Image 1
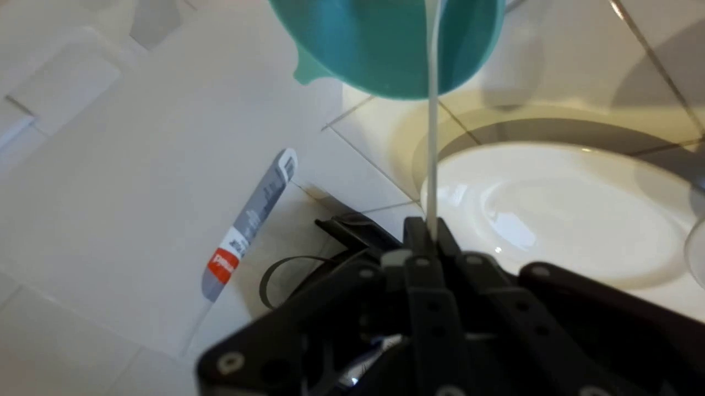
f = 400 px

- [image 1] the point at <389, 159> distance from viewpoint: 35.6 centimetres
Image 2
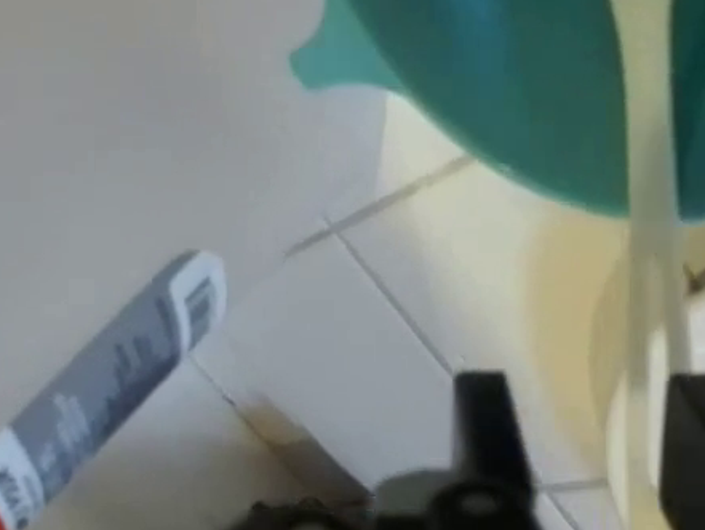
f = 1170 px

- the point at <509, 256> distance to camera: 32.9 centimetres
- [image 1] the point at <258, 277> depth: 45.2 centimetres
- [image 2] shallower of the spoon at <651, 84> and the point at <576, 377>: the spoon at <651, 84>
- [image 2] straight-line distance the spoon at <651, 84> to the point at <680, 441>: 5.9 centimetres
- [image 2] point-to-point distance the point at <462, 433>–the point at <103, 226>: 13.5 centimetres
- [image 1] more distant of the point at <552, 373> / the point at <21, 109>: the point at <21, 109>
